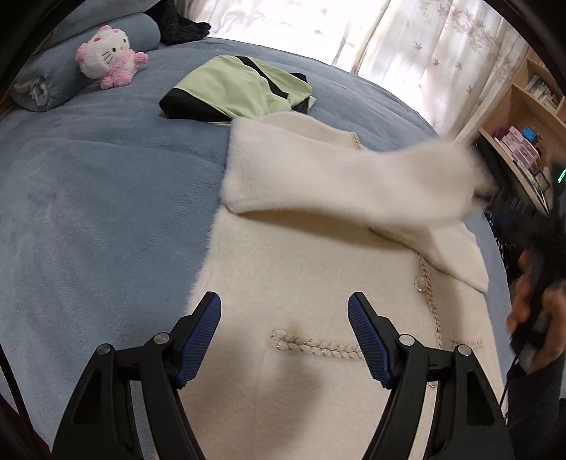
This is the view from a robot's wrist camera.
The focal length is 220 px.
nearer of the cream fuzzy coat near <301, 283> and point <192, 175>: The cream fuzzy coat near <301, 283>
point <401, 282> depth: 24.5 centimetres
deeper of point <168, 283> and point <278, 409>: Point <168, 283>
point <177, 201> distance from the cream fuzzy coat near <301, 283>: 15.9 centimetres
camera depth of point <164, 253>: 18.4 centimetres
